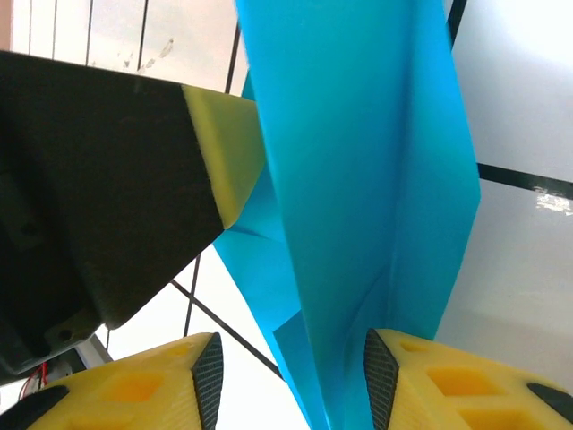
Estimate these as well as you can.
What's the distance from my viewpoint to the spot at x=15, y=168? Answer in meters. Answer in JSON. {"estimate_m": 0.067}
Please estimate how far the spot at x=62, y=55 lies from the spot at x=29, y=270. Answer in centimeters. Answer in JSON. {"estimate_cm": 35.7}
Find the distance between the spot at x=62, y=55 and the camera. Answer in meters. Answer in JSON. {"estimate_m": 0.341}
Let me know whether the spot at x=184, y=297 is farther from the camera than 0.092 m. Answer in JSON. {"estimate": true}
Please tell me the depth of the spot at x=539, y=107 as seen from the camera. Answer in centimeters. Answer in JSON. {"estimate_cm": 8.8}
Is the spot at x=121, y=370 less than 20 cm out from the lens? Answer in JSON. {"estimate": true}
